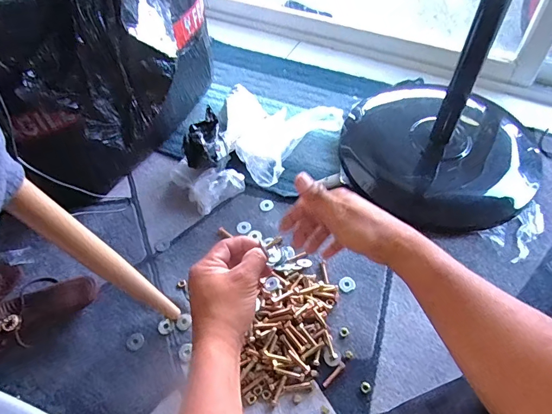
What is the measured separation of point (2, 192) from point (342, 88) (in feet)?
2.391

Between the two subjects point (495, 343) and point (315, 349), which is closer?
point (495, 343)

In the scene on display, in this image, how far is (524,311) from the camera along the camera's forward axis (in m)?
0.349

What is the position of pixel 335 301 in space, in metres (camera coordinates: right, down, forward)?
(0.092, 0.146, 0.618)

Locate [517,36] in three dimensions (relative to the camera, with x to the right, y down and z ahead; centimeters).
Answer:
(48.0, -34.1, 79.4)

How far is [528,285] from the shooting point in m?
0.614

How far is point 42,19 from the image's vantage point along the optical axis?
0.511 meters

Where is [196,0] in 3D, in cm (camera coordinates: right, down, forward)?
(-15.1, -39.0, 75.3)

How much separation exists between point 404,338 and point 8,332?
0.592m

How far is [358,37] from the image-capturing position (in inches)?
39.10

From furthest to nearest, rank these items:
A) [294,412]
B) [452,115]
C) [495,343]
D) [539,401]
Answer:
[452,115] > [294,412] > [495,343] > [539,401]

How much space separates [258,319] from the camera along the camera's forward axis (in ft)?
1.948

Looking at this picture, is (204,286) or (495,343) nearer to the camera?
(495,343)

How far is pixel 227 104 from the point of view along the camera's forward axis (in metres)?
0.758

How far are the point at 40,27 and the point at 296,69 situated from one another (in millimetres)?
568

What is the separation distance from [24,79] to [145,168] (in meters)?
0.302

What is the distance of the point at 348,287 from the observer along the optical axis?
631mm

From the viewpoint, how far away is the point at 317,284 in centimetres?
62.6

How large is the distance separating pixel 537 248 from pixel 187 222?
0.590m

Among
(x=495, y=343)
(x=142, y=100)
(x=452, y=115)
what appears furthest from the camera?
(x=452, y=115)

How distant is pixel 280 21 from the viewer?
1.067m

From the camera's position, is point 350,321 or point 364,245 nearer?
point 364,245

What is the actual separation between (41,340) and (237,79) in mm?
658
